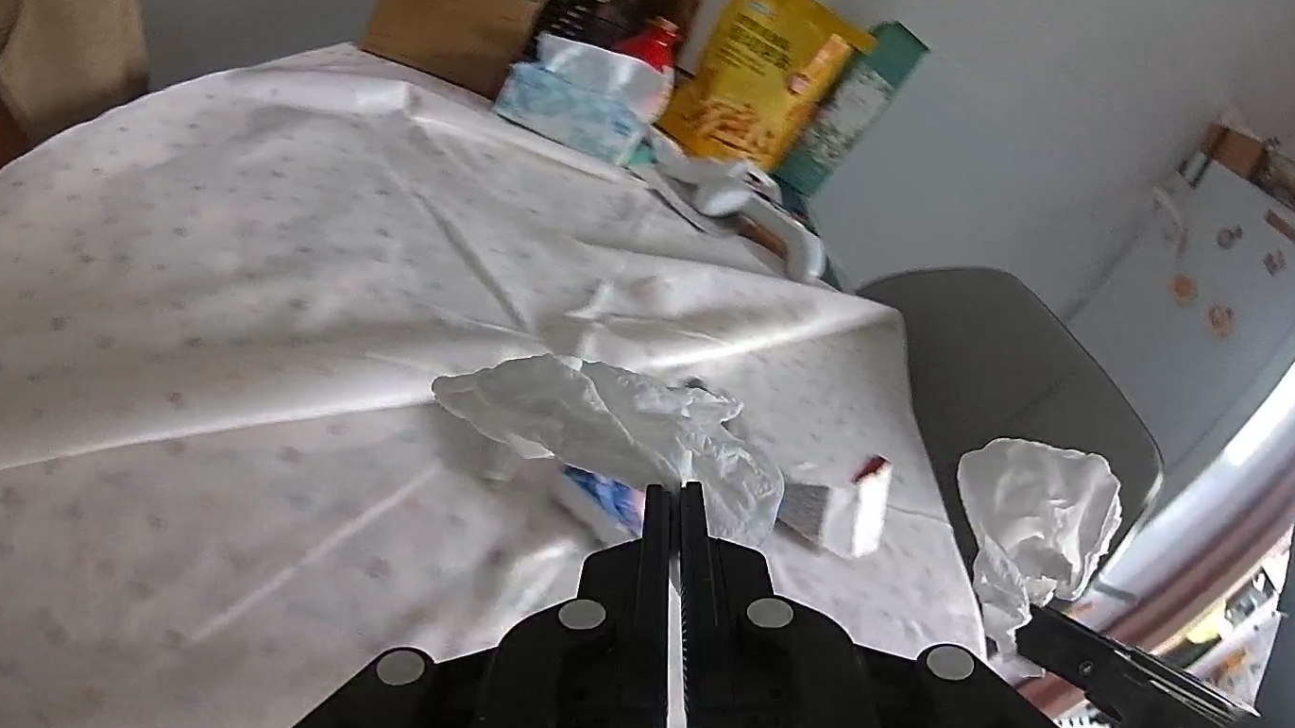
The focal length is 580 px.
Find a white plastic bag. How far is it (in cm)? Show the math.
Location: (607, 420)
Opposite edges: (595, 472), (636, 373)
Size in the image = √((636 - 595)² + (472 - 373)²) = 107 px
Physical size ≈ 2.5 cm
Distance from the camera = focal length · physical size / size in the image = 580 · 2.5 / 107 = 13.6 cm
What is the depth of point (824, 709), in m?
0.06
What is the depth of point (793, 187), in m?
0.97
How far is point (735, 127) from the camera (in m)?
0.77
